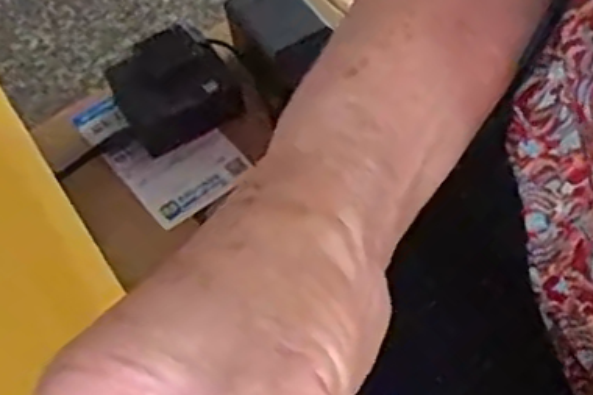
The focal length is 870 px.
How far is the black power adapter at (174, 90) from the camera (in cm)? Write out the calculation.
Edge pixels: (124, 119), (228, 65)
Physical size ≈ 8.5 cm
Apparent size = √((228 − 124)² + (119 − 65)²) = 117 px
Distance from the camera = focal length × physical size / apparent size = 870 × 8.5 / 117 = 63.2 cm
